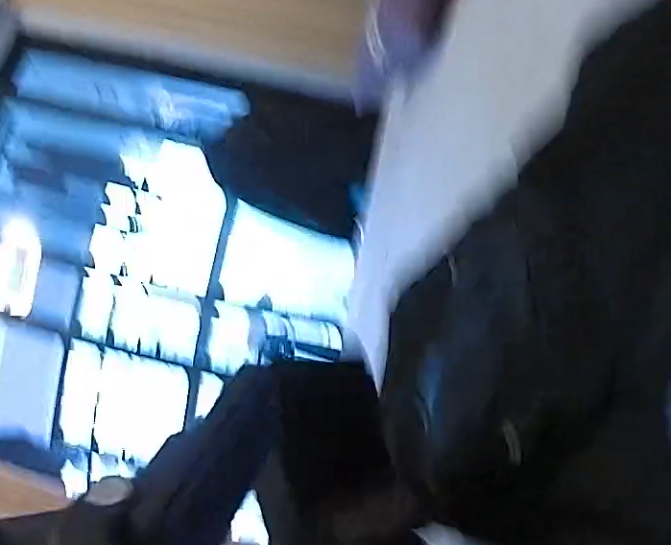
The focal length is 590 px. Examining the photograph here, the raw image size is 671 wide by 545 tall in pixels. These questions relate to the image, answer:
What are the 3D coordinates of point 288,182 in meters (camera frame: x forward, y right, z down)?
(2.104, -0.172, -0.314)

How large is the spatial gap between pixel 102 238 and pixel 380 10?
2.216 m

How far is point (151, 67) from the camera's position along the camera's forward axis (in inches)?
98.72

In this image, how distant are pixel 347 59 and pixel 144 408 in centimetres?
190.8

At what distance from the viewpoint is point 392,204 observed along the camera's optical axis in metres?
0.971

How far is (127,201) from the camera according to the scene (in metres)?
2.830

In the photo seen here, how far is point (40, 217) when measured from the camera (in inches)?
107.97

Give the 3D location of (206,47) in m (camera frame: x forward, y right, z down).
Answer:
(2.312, -0.568, -0.905)

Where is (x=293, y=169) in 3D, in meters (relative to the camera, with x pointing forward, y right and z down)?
(2.079, -0.154, -0.358)

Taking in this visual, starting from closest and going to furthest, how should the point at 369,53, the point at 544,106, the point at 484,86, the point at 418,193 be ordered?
the point at 544,106, the point at 484,86, the point at 418,193, the point at 369,53

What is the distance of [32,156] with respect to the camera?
106.57 inches

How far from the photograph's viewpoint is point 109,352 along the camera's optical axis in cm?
280.4

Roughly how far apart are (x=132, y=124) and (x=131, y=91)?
6.10 inches

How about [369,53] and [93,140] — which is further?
[93,140]

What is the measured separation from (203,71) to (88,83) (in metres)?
0.647

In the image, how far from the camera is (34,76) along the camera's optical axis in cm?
256.8

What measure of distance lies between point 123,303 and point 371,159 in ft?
5.036

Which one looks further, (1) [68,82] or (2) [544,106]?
(1) [68,82]

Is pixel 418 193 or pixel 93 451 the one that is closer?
pixel 418 193

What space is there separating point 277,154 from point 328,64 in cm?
54.9

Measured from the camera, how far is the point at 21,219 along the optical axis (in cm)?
271.9

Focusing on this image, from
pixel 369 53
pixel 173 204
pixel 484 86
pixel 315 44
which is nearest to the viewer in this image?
pixel 484 86

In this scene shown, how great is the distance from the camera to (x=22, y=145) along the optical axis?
267.8 cm
